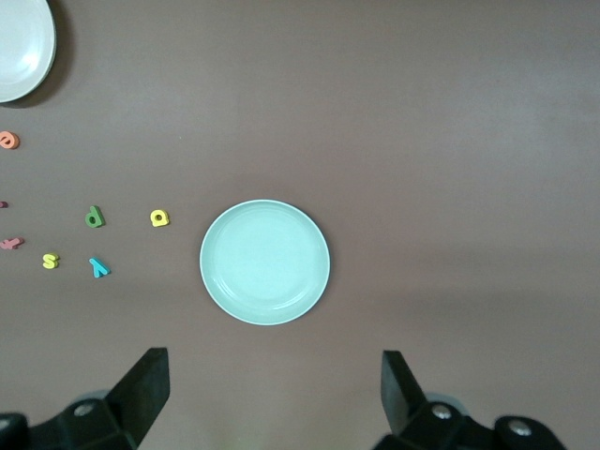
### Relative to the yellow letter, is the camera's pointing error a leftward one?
no

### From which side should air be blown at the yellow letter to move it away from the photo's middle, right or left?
right

